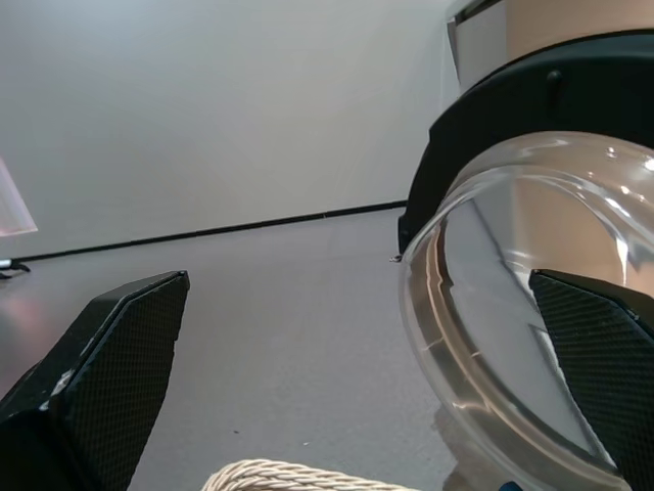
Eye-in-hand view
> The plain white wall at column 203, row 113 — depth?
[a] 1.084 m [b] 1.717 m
[b]
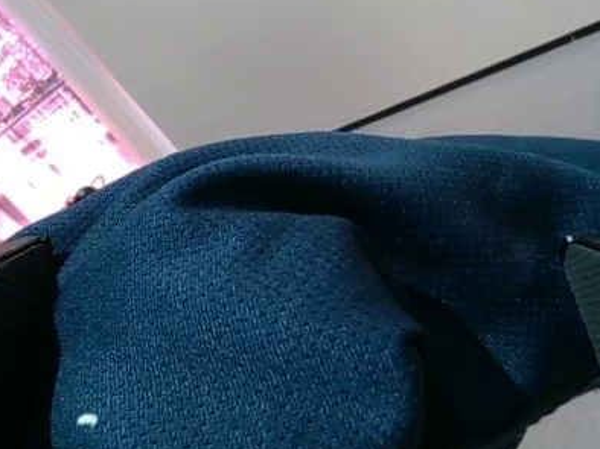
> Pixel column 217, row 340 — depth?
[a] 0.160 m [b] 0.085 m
[b]
